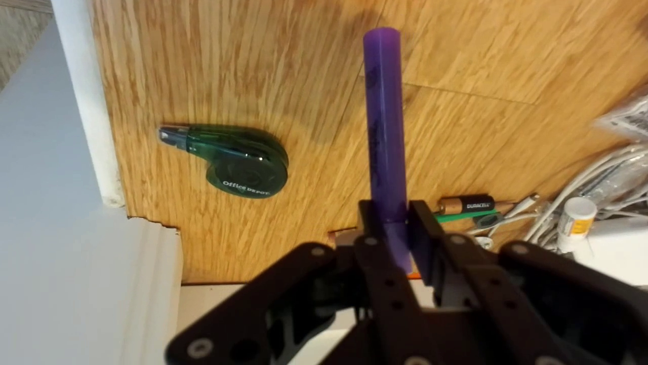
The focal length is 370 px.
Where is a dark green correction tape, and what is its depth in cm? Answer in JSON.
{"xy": [245, 164], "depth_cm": 23.4}
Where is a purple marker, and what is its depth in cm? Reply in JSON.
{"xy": [386, 121], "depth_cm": 16.5}
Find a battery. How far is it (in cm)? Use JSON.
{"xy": [465, 204], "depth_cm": 32.0}
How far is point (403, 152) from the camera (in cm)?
16.5
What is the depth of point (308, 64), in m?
0.214
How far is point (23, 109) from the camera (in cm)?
33.8
